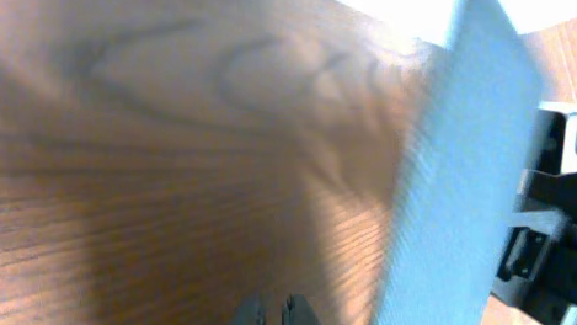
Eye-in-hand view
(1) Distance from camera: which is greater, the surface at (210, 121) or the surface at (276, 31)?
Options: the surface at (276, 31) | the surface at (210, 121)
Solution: the surface at (276, 31)
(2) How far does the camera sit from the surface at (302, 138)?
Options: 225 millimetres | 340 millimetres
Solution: 340 millimetres
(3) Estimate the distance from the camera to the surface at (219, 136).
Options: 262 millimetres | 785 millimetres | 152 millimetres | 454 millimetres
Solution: 262 millimetres
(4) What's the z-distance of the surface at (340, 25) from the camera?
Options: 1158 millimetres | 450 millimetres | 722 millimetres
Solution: 450 millimetres
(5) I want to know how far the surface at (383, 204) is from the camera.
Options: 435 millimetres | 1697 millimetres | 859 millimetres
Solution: 435 millimetres
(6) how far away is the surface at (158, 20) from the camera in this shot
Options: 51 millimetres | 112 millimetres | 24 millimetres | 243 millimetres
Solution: 243 millimetres
